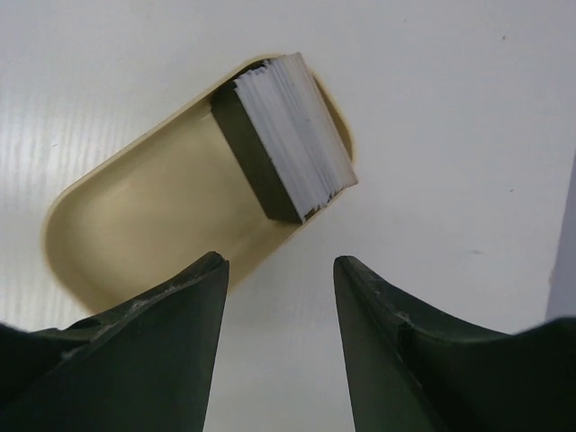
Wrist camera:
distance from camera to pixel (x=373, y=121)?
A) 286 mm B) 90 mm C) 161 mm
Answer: A)
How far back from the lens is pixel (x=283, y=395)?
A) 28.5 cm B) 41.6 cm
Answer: A)
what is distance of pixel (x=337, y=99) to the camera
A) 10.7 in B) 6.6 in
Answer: A)
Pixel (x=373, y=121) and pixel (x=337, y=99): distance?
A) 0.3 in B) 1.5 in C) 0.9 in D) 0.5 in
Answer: B)
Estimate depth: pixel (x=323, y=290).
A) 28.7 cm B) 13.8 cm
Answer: A)
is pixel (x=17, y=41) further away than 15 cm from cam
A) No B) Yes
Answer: B)
